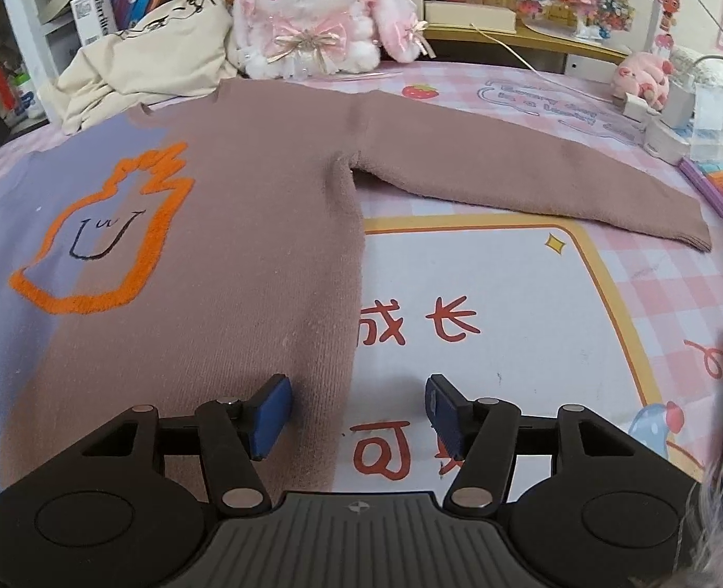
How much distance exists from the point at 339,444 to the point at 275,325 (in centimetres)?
6.3

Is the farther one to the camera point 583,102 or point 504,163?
point 583,102

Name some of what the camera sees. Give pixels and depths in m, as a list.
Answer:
- plush rabbit [317, 18]: 0.331 m
- cream garment [145, 59]: 0.383 m

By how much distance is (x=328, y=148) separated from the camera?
0.891 feet

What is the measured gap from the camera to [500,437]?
0.248 ft

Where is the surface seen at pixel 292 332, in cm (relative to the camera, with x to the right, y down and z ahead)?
(-3.2, 1.8, 17.7)

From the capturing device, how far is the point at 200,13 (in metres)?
0.384

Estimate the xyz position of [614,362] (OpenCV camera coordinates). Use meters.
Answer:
(0.128, 0.035, 0.165)

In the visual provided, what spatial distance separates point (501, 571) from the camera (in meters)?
0.040

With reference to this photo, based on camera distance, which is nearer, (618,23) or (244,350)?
(244,350)

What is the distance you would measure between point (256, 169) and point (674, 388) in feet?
0.980

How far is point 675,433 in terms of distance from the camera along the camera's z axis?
0.449ft

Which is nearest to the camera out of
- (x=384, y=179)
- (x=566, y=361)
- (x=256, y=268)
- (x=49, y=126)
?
(x=566, y=361)

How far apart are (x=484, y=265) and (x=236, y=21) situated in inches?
15.73

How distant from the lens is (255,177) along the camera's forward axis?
255 mm

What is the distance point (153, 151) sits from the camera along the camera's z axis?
0.984ft

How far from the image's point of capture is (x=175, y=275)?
0.664 feet

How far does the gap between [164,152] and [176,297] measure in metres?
0.179
